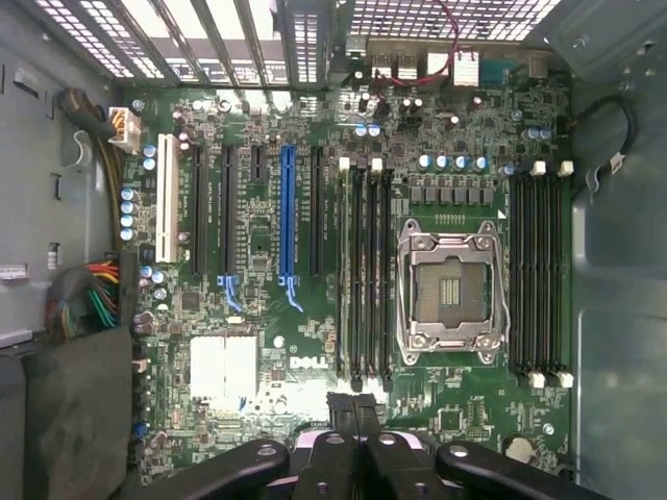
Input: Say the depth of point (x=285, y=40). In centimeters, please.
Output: about 22.5 cm
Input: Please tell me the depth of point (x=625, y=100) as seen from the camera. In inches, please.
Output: about 9.7 in
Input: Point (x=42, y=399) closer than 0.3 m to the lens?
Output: yep
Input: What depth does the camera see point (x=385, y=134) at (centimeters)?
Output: about 29.4 cm
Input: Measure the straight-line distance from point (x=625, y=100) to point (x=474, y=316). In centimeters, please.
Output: about 16.4 cm
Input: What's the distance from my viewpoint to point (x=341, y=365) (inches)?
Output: about 11.3 in
